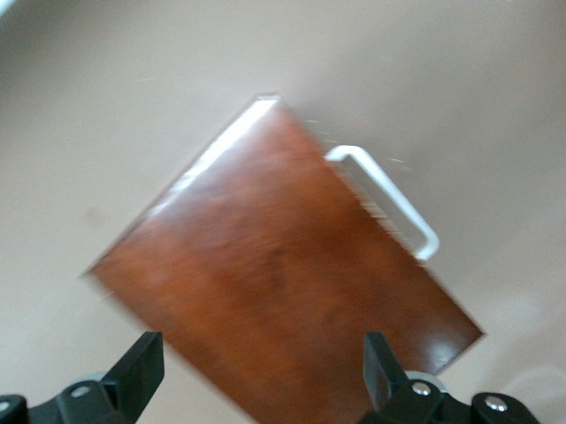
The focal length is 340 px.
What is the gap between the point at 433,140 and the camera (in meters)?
0.529

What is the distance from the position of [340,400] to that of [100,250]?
42.6cm

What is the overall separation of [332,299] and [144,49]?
436 mm

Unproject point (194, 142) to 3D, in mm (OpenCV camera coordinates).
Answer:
(-139, -111, 520)

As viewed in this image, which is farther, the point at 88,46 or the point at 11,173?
the point at 11,173

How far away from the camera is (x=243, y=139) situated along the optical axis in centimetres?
31.8

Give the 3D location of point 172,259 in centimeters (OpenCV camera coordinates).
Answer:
(-11.2, 4.3, 33.9)

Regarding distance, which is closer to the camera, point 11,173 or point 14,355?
point 11,173

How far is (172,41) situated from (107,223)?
0.294 m

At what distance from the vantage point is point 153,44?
49.1 centimetres

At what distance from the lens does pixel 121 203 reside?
536 millimetres

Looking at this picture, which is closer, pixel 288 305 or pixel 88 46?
pixel 288 305

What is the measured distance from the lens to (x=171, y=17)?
0.484m

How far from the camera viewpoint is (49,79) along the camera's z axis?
497 mm

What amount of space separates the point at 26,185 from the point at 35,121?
99 millimetres

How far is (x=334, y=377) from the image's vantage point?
0.371 metres

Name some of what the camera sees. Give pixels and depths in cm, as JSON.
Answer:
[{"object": "handle", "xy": [395, 194], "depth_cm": 38.9}]

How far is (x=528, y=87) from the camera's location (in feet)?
1.689
